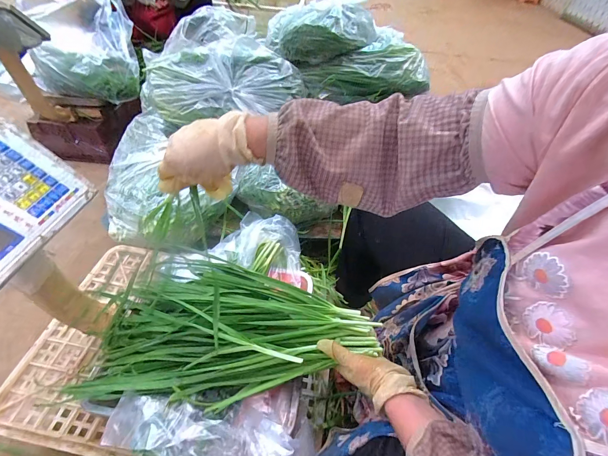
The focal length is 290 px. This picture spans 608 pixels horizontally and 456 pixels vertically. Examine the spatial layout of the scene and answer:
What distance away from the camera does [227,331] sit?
1.473 feet

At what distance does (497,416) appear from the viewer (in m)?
0.223

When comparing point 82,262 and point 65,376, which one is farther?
point 82,262

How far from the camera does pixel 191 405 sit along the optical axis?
0.413 metres

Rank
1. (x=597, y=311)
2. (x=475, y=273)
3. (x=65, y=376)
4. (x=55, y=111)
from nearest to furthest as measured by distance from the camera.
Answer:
(x=597, y=311) → (x=475, y=273) → (x=65, y=376) → (x=55, y=111)

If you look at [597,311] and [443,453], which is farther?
[443,453]

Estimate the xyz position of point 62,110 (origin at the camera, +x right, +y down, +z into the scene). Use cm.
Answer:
(-90.9, -44.3, 109.1)

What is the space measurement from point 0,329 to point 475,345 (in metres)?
1.064

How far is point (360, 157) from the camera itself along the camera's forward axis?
0.992 ft

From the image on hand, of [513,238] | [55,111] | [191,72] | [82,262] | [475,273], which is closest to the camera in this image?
[513,238]

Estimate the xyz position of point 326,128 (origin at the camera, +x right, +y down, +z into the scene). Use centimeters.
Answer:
(2.4, -10.5, 30.5)

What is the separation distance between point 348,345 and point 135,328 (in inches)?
13.54

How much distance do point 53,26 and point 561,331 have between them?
164.3 cm

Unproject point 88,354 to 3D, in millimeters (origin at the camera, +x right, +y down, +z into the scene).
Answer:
(-415, 244, 557)

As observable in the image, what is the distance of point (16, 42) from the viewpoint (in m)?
0.848

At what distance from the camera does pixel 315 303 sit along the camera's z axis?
0.490 m

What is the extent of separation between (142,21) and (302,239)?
1464mm

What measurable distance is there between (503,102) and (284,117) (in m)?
0.195

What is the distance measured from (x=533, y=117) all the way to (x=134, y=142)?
37.59 inches

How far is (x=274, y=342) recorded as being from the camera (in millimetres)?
448

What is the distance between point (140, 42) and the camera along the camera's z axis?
4.770 ft

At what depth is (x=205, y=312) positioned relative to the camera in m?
0.475

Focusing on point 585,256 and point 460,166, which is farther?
point 460,166
